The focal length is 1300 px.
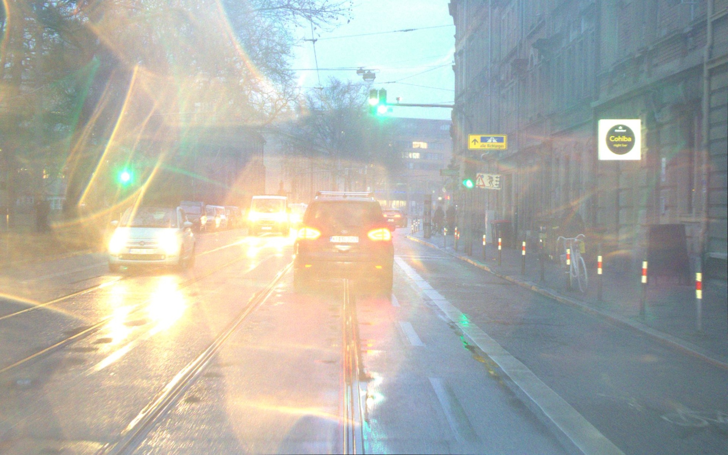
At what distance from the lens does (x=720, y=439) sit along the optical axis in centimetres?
894

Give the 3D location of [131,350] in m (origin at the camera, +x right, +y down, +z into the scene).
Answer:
(-2.38, 1.31, 13.46)

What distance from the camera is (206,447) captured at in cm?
819

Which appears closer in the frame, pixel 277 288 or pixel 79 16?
pixel 277 288

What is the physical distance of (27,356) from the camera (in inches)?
499

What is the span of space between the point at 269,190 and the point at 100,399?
13129mm

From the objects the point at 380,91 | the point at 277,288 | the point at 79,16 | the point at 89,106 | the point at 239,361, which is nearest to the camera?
the point at 239,361

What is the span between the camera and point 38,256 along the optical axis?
109ft

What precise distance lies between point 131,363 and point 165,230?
16.8 m

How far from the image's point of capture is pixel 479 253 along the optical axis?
148 ft

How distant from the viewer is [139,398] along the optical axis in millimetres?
10225

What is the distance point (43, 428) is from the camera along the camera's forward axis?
8755mm

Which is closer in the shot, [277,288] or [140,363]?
[140,363]

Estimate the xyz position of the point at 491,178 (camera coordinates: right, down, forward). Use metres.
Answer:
(5.07, -1.71, 50.82)

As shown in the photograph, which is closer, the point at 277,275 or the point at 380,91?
the point at 277,275

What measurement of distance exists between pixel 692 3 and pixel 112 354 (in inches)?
636

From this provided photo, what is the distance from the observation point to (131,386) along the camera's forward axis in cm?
1082

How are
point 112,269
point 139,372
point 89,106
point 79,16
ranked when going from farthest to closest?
point 89,106
point 79,16
point 112,269
point 139,372

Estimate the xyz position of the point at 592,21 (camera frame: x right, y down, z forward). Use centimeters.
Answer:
(670, -581, 3777)

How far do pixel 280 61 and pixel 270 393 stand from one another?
5315cm

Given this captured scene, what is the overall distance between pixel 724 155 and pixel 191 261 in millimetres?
11880

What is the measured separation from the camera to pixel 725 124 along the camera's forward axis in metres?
23.8

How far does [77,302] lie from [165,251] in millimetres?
9223
